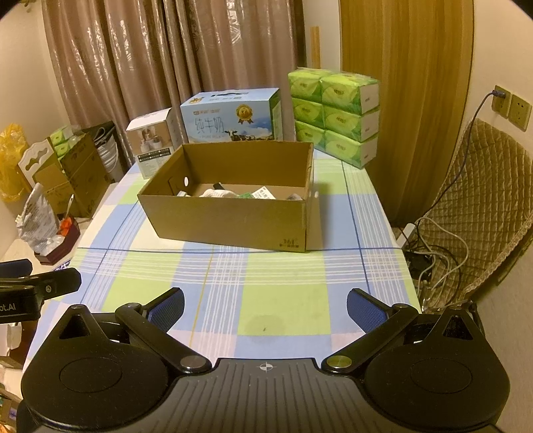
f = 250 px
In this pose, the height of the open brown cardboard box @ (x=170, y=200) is 13cm.
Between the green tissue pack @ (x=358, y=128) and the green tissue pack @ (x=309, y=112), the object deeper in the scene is the green tissue pack @ (x=309, y=112).
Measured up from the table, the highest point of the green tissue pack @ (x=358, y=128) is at 16cm.
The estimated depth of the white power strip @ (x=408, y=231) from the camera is 76cm.
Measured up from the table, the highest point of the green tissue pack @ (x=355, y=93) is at 26cm.
